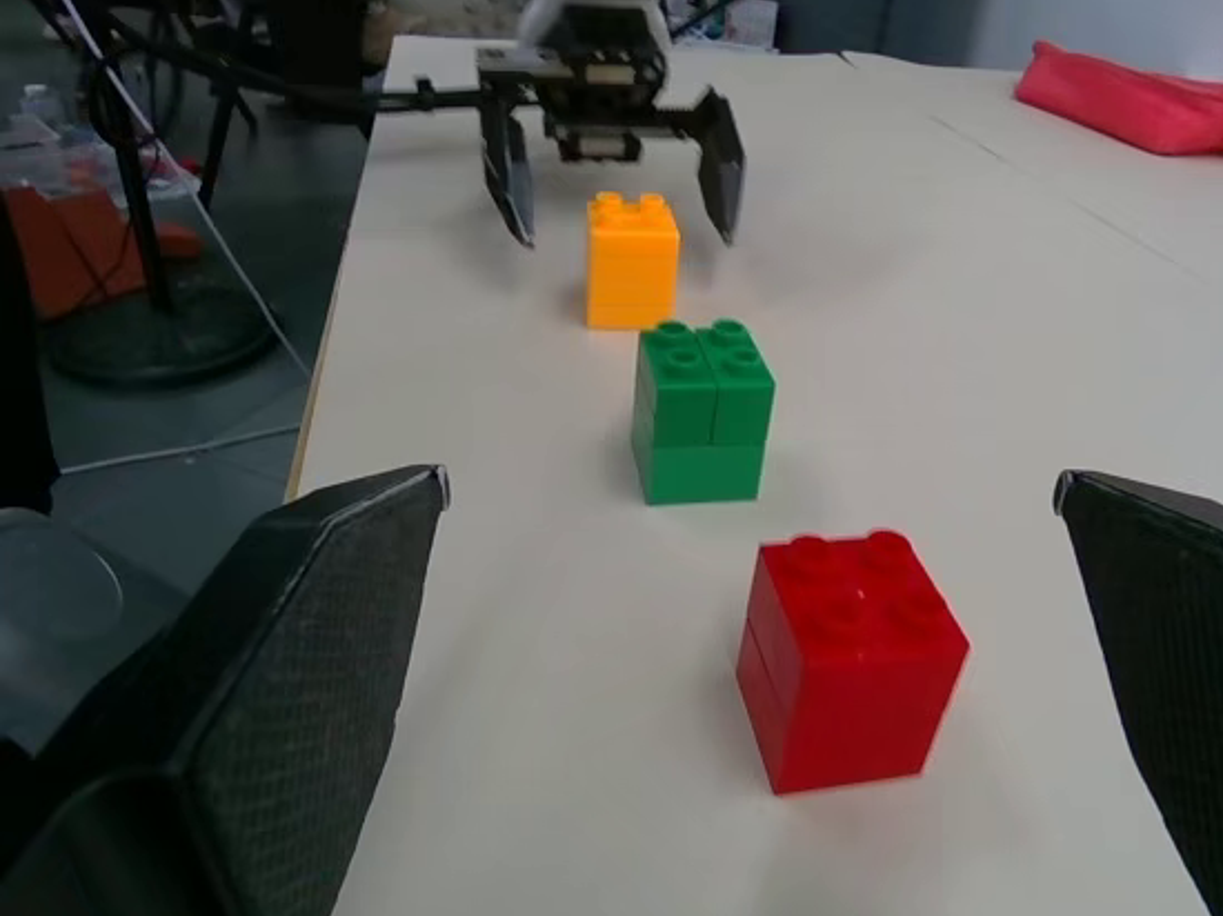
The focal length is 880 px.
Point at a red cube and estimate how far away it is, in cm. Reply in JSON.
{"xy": [852, 659], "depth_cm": 14.3}
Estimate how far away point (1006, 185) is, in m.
0.52
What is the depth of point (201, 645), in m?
0.06
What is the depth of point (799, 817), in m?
0.16
